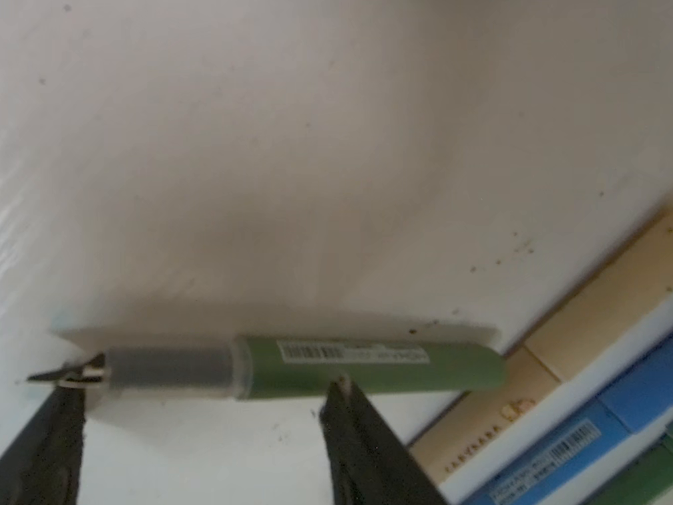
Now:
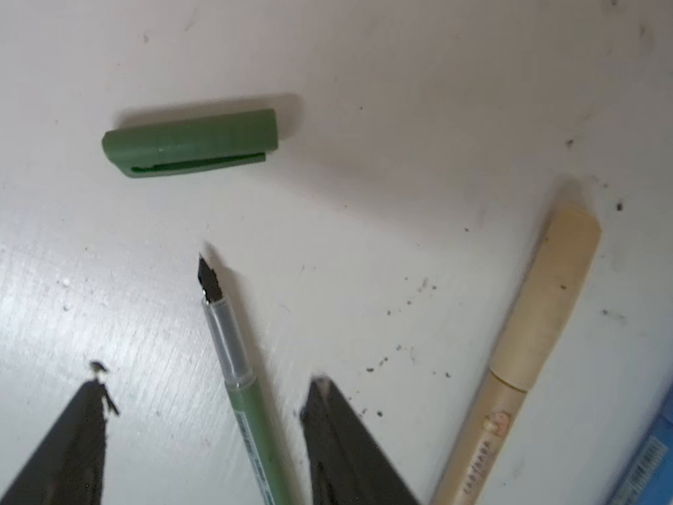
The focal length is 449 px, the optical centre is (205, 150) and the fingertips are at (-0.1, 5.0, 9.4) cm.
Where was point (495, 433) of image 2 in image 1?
[509, 419]
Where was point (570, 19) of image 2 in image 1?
out of view
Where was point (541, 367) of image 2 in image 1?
[590, 362]
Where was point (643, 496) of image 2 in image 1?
[559, 469]
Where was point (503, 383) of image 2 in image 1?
[546, 371]
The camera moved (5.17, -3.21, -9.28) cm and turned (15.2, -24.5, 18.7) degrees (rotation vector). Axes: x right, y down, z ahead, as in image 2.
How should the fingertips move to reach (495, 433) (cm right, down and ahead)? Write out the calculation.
In image 1: (509, 419)
Lens distortion: small
Corrected for the turn = (509, 419) rotated by (-15.2, 24.5, -18.7) degrees = (1399, 641)
Shift in x = 1399 - 495 = 904 px
Pixels from centre = 1399 - 205 = 1194 px
Depth = (focal length * move right - pixels from centre * move ahead) / shift = (449 * 5.17 - 1194 * (-9.28)) / 904 = (2321.33 - (-11080.32)) / 904 = 13401.65 / 904 = 14.8 cm
Right of the camera ≈ 9.5 cm
Down from the camera ≈ 8.8 cm
From the fingertips = (right, down, depth) - fingertips = (9.5, 8.8, 14.8) - (-0.1, 5.0, 9.4) = (9.6, 3.8, 5.4) cm
Would the fingertips close on that exact spot? no
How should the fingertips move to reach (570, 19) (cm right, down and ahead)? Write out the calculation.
In image 1: out of view, so can't triangulate
Depth by eye ≈ 14.3 cm
Right of the camera ≈ 11.6 cm
Down from the camera ≈ -3.9 cm
From the fingertips = (right, down, depth) - fingertips = (11.6, -3.9, 14.3) - (-0.1, 5.0, 9.4) = (11.7, -8.9, 4.9) cm
Would the fingertips close on that exact spot? no
